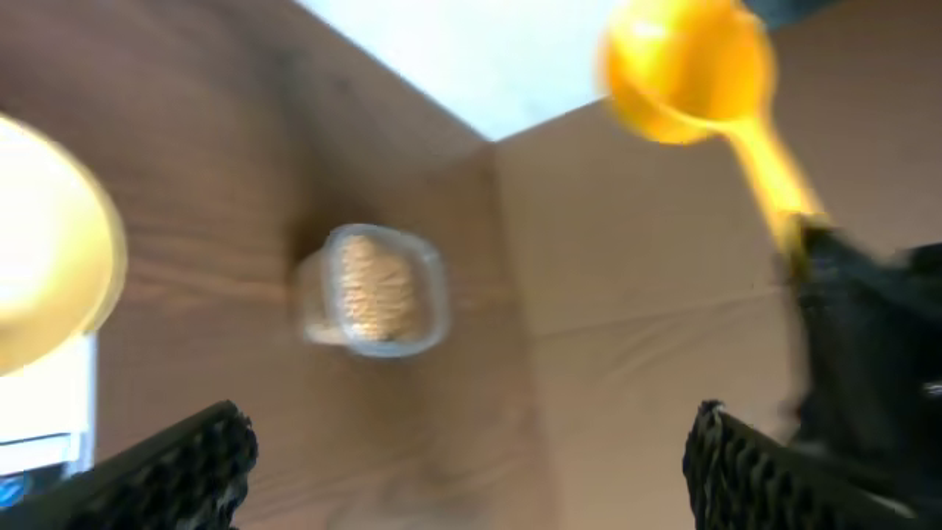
[INFO] gripper lateral delta to the beans seen at x=368, y=287 (cm): left: 9.9
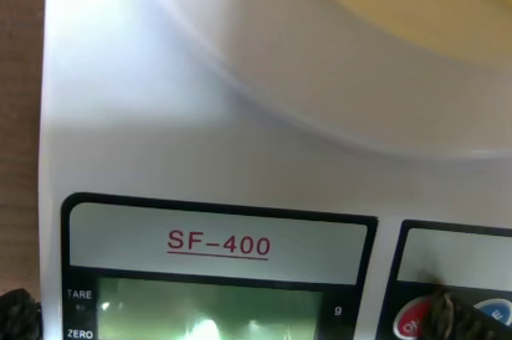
[INFO] gripper lateral delta to the lit display (cm): left: 0.5
